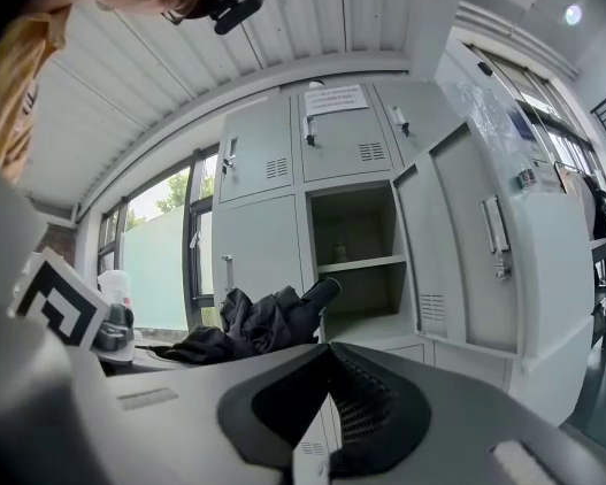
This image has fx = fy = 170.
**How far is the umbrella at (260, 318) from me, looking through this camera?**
16.6 cm.

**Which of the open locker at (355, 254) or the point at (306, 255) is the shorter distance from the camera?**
The point at (306, 255).

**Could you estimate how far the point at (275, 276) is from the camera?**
45.2 cm.

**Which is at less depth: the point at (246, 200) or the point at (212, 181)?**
The point at (246, 200).

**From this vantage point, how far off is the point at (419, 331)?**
32.3 cm.

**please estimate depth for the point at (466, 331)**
20.4 cm.

